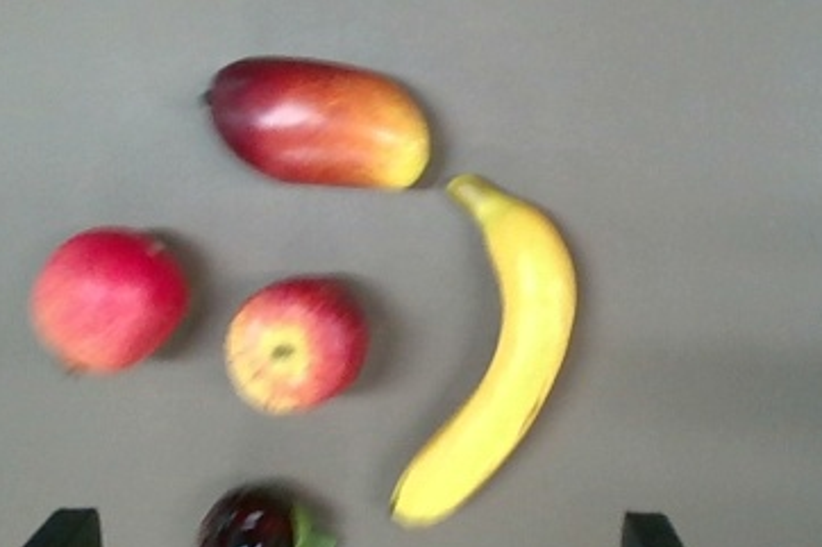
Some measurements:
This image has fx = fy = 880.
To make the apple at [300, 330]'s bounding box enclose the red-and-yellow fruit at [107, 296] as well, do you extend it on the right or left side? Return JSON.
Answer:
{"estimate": "left"}
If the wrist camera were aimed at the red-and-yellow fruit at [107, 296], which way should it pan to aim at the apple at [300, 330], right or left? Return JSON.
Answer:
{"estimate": "right"}
